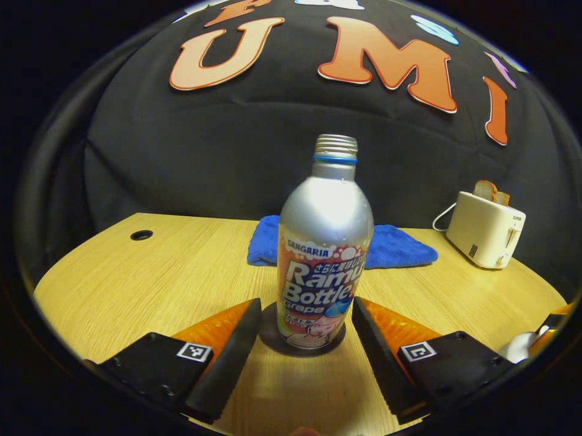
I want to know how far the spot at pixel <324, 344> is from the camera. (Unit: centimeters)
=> I'd say 13.0 cm.
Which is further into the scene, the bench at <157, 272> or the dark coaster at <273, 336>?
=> The bench.
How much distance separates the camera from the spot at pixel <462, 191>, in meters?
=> Roughly 0.398 m from the viewpoint.
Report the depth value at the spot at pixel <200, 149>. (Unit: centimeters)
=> Looks like 36.1 cm.
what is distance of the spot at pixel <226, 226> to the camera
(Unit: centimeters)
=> 40.2 cm or so.
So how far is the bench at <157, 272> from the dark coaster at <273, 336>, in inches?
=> Roughly 7.9 in in a straight line.
